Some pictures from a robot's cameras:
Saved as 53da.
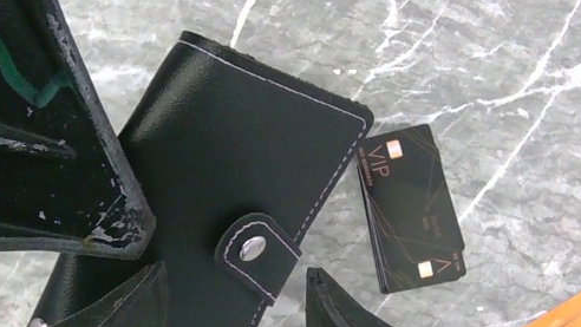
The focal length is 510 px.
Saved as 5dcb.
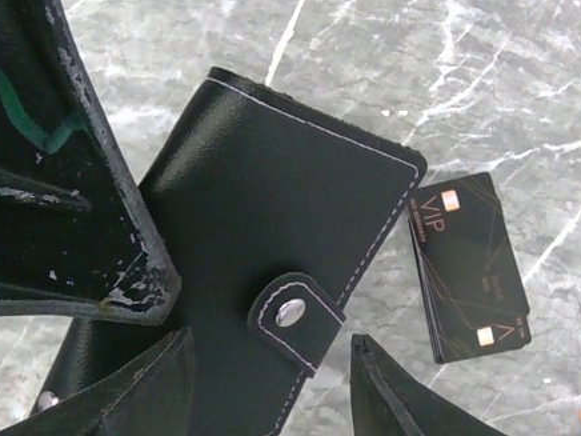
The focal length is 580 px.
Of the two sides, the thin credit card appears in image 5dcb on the right.
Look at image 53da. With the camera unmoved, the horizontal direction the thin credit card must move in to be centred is left.
